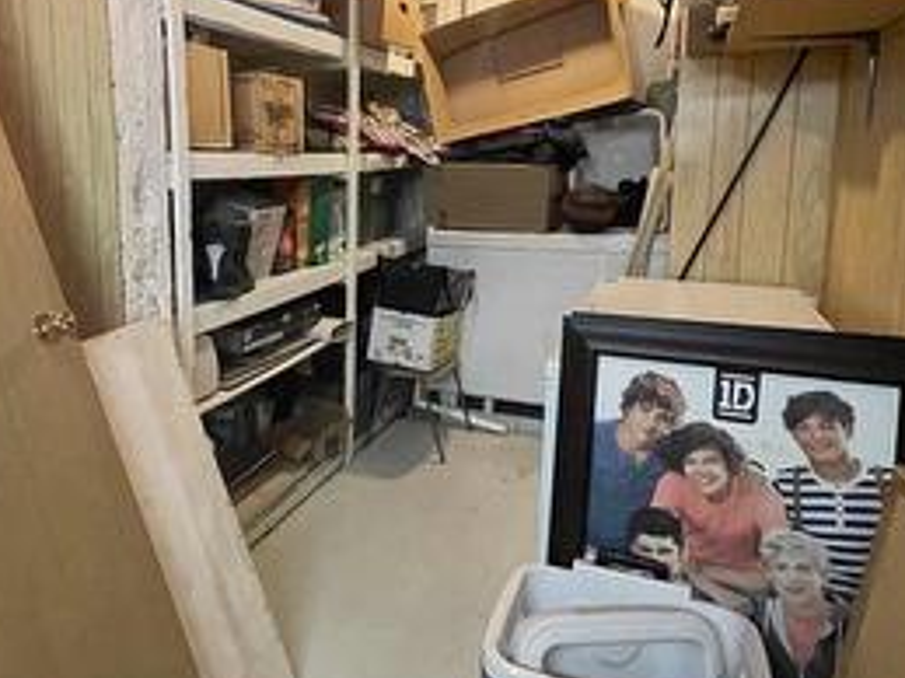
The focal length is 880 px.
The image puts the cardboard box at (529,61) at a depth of 2.9 m.
